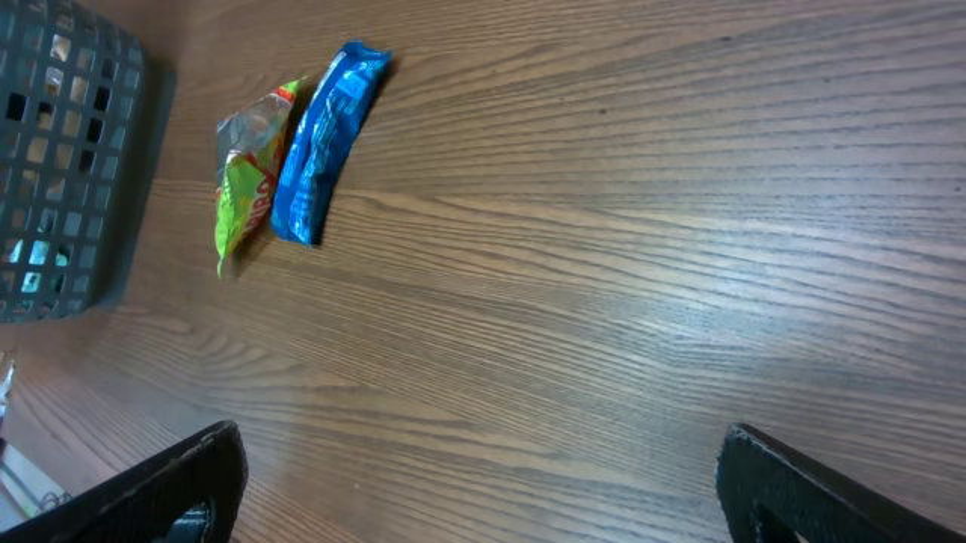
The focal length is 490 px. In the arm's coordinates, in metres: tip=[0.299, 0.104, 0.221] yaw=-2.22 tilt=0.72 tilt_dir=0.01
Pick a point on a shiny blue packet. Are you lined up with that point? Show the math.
Shiny blue packet: at (329, 125)
Spot straight below the gripper: (659, 366)
Error right in the picture ≈ -0.261 m
Error up in the picture ≈ 0.198 m
Picture right, in the arm's axes = (cos(yaw), sin(yaw)) = (cos(-2.22), sin(-2.22)) = (-0.605, -0.797)
Picture up, in the arm's axes = (-sin(yaw), cos(yaw)) = (0.797, -0.605)
Move = error right × picture right + error up × picture up = -0.261 × (-0.605, -0.797) + 0.198 × (0.797, -0.605) = (0.316, 0.088) m
Target = tip + move = (0.299, 0.104) + (0.316, 0.088) = (0.615, 0.192) m
Distance to move = √(0.316² + 0.088²) = 0.328 m
Lined up (within 0.02 m)? 0.328 ≥ 0.02, so no
